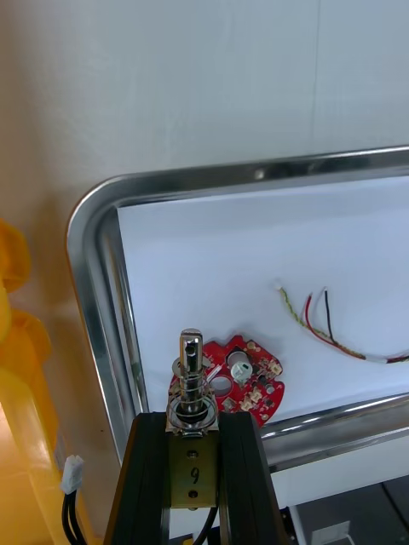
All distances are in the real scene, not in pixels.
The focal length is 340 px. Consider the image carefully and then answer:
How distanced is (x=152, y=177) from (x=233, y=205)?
65mm

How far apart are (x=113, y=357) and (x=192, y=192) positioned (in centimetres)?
11.6

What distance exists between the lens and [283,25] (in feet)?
0.627

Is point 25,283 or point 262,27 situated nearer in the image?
point 262,27

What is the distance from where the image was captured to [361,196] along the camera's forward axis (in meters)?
0.238

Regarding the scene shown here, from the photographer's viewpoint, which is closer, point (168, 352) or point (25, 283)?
point (25, 283)

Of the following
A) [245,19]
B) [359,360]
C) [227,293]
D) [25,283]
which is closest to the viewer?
[245,19]

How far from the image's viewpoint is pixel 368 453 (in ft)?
1.163

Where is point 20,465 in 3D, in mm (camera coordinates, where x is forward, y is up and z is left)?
(263, -160, 140)

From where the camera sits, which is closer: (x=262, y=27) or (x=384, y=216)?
(x=262, y=27)

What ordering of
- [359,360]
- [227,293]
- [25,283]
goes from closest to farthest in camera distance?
[25,283] < [227,293] < [359,360]

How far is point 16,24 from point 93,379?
22.4 centimetres

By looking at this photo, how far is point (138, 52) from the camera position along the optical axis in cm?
18.1

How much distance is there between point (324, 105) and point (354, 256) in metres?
0.112

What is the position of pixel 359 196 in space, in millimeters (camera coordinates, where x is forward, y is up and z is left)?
(238, 49, -116)

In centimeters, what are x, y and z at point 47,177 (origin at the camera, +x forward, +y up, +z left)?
(19.4, 5.1, 8.7)

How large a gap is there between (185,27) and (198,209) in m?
0.101

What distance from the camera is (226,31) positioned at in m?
0.186

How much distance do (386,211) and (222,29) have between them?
0.168 m

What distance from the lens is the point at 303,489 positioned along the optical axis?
0.355m

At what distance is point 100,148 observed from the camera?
0.195 meters

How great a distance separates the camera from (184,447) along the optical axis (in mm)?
92

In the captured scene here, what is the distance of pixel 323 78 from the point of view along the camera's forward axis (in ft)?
0.676
